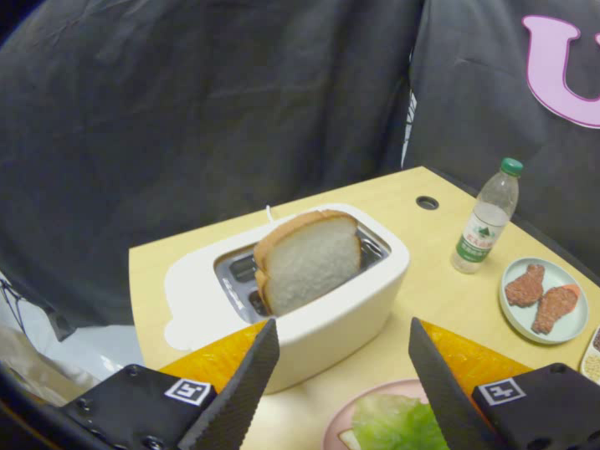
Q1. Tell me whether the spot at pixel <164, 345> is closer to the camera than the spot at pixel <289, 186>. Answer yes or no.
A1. yes

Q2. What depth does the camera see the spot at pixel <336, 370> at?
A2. 30.1 centimetres

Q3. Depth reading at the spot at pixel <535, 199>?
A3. 47.6 centimetres

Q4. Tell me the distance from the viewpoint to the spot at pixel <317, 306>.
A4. 19.1 centimetres

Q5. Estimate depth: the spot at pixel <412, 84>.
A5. 67.1 centimetres

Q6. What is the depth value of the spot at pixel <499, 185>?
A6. 30.3 centimetres

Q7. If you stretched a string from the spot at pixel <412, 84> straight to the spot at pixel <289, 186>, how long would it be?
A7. 51.7 centimetres

